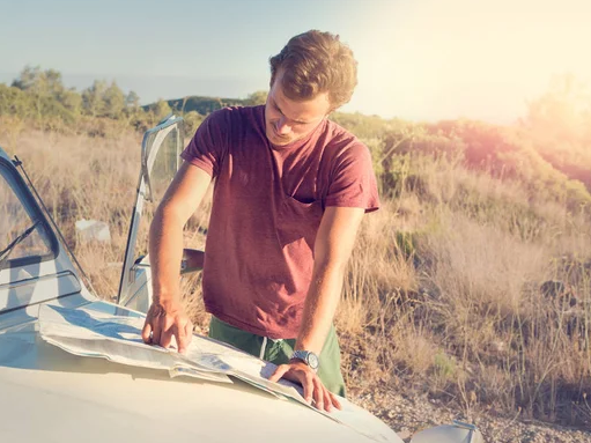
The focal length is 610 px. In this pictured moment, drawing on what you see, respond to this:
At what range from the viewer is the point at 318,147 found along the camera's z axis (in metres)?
2.13

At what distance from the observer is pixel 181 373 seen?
154 cm

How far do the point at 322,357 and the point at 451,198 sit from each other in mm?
6953

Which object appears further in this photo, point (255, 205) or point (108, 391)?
point (255, 205)

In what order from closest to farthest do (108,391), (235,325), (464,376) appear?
(108,391)
(235,325)
(464,376)

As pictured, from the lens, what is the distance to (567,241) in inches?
280

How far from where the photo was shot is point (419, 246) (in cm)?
630

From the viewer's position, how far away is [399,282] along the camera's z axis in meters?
5.37

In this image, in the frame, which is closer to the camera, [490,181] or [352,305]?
[352,305]

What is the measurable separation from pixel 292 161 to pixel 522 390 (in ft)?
8.32

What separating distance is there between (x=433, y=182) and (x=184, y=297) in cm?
577

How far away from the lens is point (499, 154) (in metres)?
12.6

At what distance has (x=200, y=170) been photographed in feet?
6.82

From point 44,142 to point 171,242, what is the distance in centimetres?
773

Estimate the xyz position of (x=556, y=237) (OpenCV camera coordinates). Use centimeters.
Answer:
(320, 20, 760)

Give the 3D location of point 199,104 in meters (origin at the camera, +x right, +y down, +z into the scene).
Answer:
(-2.35, -2.86, 15.01)

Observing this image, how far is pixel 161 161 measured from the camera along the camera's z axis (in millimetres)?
2405

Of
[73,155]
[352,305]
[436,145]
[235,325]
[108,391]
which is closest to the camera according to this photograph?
[108,391]

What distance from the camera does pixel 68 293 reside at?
2.14 m

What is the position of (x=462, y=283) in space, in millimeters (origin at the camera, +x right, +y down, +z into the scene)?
(1412, 530, 5245)

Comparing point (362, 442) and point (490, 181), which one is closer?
point (362, 442)

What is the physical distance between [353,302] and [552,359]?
148 centimetres

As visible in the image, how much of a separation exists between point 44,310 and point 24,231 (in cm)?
55
